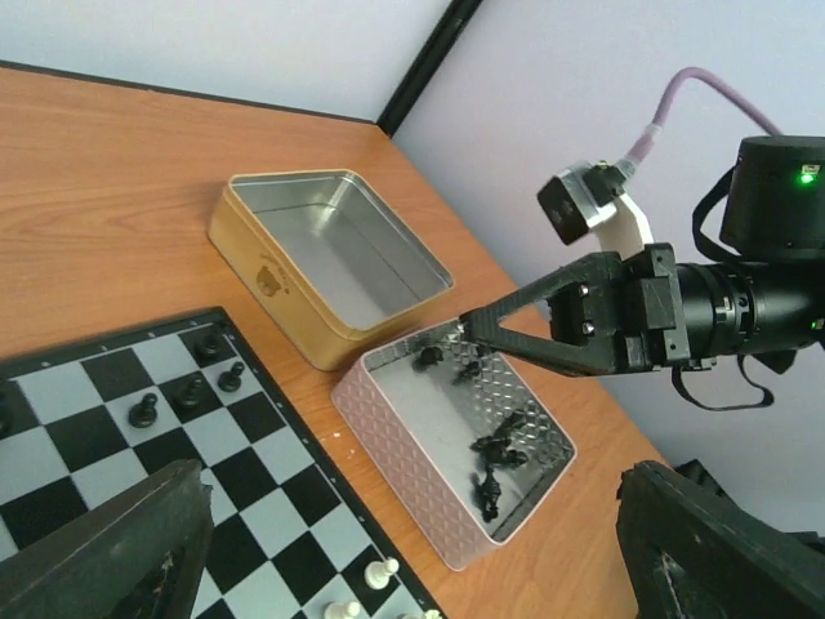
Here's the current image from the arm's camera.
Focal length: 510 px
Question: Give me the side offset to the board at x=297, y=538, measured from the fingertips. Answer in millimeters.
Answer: 70 millimeters to the left or so.

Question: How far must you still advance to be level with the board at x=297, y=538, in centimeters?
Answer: Approximately 14.5 centimeters.

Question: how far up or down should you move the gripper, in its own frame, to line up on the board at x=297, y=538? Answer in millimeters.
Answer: Shift 180 millimeters down.

